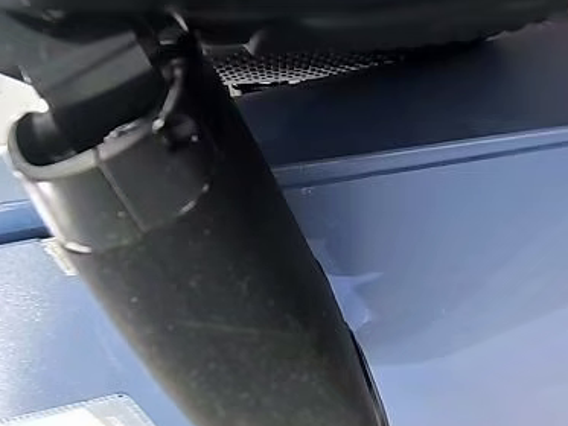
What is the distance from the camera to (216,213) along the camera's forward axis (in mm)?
58

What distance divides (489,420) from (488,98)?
13.0 centimetres

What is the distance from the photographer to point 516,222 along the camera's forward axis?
0.102m

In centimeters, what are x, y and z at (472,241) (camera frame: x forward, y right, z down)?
(10.4, 4.2, 0.6)

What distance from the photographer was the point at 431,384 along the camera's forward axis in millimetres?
141

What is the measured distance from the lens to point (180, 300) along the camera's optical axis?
0.200 ft

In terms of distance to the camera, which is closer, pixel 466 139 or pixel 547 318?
pixel 466 139

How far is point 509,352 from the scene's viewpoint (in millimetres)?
136

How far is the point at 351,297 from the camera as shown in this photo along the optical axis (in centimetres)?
10.9

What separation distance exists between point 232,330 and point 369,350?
0.231ft

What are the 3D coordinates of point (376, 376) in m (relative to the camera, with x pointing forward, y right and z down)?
(0.135, 0.027, 0.047)

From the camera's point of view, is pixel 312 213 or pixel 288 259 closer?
pixel 288 259

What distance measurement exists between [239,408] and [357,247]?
1.67 inches

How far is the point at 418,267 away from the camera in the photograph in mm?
107

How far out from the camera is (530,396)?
0.169m

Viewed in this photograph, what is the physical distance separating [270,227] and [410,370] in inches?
3.62

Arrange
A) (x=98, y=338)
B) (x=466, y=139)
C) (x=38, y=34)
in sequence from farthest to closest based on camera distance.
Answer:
(x=98, y=338) → (x=466, y=139) → (x=38, y=34)

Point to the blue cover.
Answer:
[518, 277]
